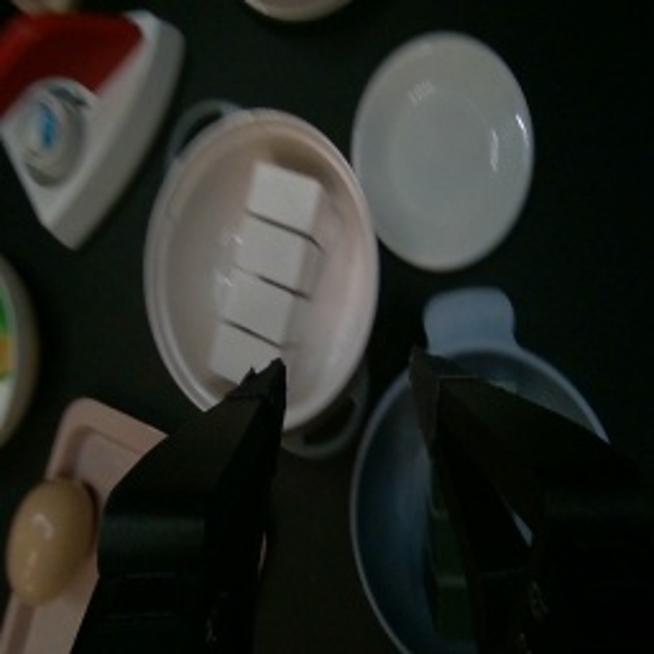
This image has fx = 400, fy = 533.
(1) So how far away from us is the white dish @ column 195, row 266 in this picture?
Solution: 23.8 centimetres
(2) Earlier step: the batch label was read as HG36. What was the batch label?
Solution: The batch label was HG36.
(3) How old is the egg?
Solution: Can't tell from the photo.
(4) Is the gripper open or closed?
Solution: Open.
(5) Is distance camera to the pan @ column 394, row 522 smaller than 20 centimetres? (yes/no)
Solution: No
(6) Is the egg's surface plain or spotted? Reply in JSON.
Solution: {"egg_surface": "plain"}
